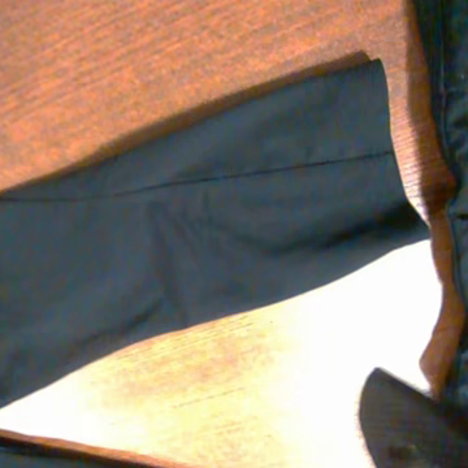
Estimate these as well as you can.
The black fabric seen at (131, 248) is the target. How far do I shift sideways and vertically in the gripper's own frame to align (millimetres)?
31 left / 66 down
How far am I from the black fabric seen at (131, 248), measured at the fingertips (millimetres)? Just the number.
212
